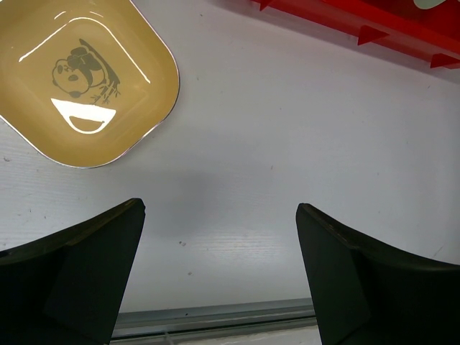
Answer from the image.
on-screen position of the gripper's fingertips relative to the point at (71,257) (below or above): above
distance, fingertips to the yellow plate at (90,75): 20 centimetres
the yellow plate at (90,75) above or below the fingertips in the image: above
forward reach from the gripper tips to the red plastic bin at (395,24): 23 centimetres
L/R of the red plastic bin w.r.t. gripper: right
